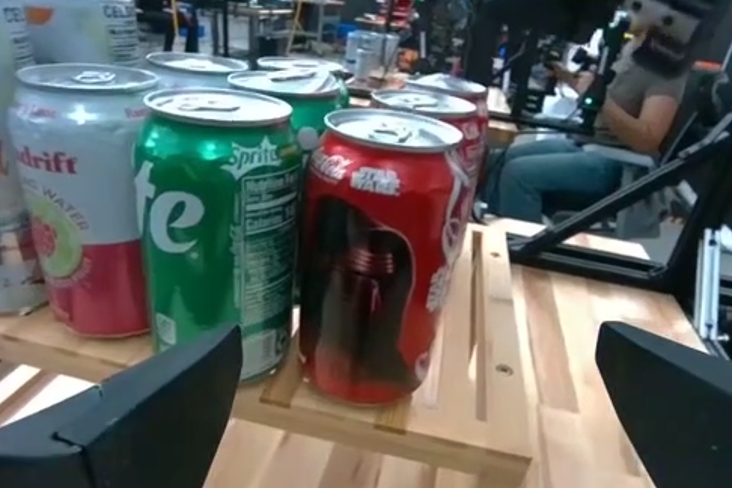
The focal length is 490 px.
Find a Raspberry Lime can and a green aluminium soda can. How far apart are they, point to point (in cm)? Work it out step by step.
Raspberry Lime can: at (77, 113), depth ≈ 18.9 cm
Green aluminium soda can: at (217, 154), depth ≈ 16.8 cm
Difference in the image plane ≈ 6.5 cm
Depth difference = 18.9 - 16.8 = 2.1 cm
Straight-line distance = sqrt(difference in the image plane^2 + depth difference^2) = sqrt(6.5^2 + 2.1^2) = 6.8 cm
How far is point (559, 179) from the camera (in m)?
1.74
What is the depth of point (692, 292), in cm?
70.1
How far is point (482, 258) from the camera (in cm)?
38.0
